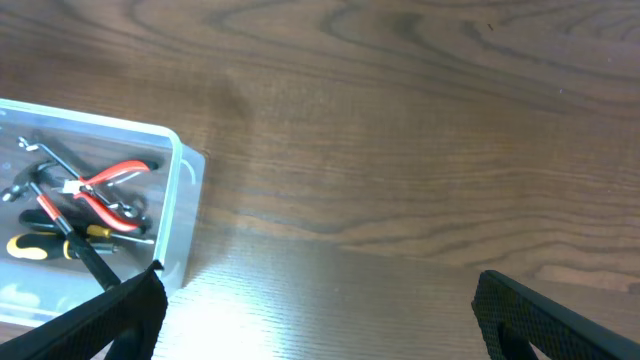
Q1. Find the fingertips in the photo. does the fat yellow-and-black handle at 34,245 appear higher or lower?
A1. Higher

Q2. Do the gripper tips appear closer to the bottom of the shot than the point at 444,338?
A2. No

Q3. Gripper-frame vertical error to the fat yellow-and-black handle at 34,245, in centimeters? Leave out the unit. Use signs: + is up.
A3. -14.0

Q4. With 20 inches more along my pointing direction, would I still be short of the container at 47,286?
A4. No

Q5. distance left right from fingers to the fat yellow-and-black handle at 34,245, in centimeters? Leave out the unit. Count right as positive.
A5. -30.8

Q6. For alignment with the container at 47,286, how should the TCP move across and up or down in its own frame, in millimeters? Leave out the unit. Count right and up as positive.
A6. [-315, -198]

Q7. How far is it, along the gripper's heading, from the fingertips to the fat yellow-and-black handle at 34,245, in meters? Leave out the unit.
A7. 0.213

